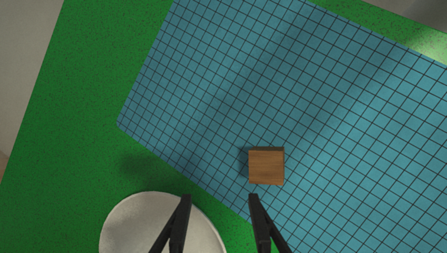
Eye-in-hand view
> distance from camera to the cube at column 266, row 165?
Maybe 27.5 centimeters.
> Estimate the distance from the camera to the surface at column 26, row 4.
It's roughly 139.4 centimeters from the lens.
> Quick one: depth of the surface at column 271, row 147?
Somewhere near 30.2 centimeters.
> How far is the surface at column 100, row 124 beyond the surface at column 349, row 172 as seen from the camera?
Estimated 10.0 centimeters.
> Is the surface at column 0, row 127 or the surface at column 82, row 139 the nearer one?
The surface at column 82, row 139.
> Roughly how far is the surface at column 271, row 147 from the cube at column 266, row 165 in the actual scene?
That's roughly 3.4 centimeters.
